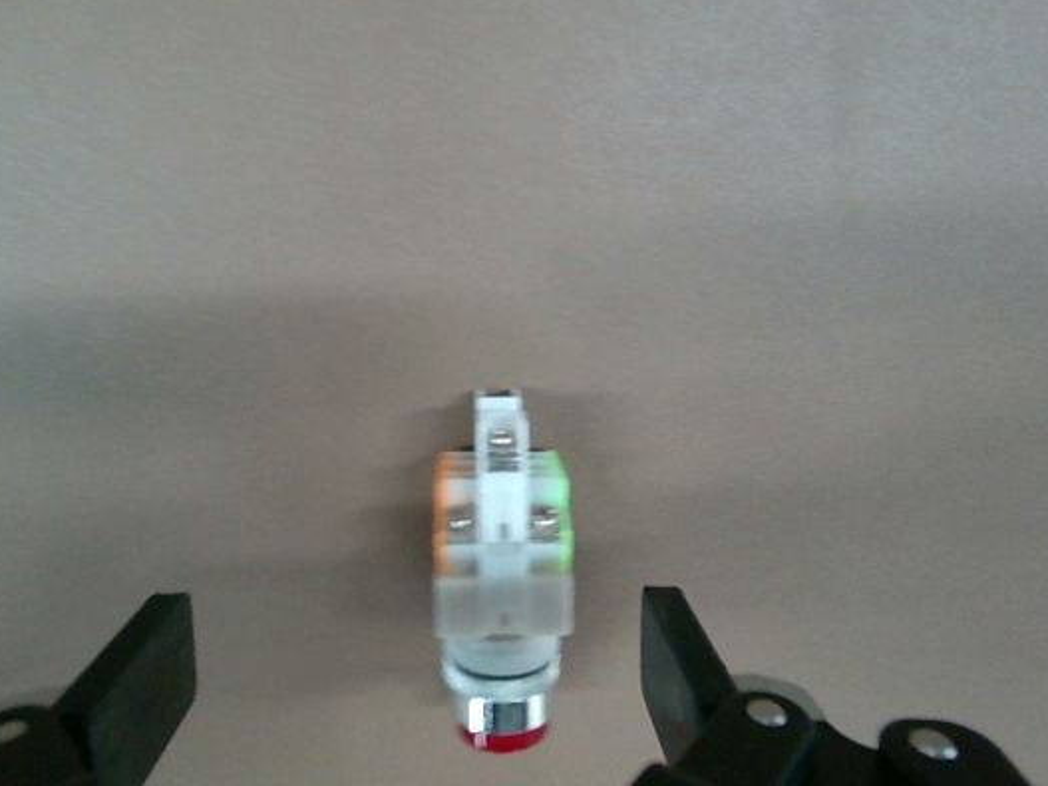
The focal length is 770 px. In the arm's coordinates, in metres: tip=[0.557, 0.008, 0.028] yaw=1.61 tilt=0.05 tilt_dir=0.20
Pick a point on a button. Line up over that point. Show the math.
Button: at (504, 603)
Spot straight below the gripper: (429, 531)
Gap right in the picture ≈ 0.018 m
Gap up in the picture ≈ -0.001 m
Picture right, in the arm's axes = (cos(yaw), sin(yaw)) = (cos(1.61), sin(1.61)) = (-0.039, 0.999)
Picture up, in the arm's axes = (-sin(yaw), cos(yaw)) = (-0.999, -0.039)
Move = gap right * picture right + gap up * picture up = 0.018 * (-0.039, 0.999) + (-0.001) * (-0.999, -0.039) = (0.000, 0.018) m
New position = tip + move = (0.557, 0.008) + (0.000, 0.018) = (0.557, 0.026) m
Length of the move = sqrt(0.000^2 + 0.018^2) = 0.018 m
Already lined up (within 0.02 m)? 0.018 < 0.02, so yes
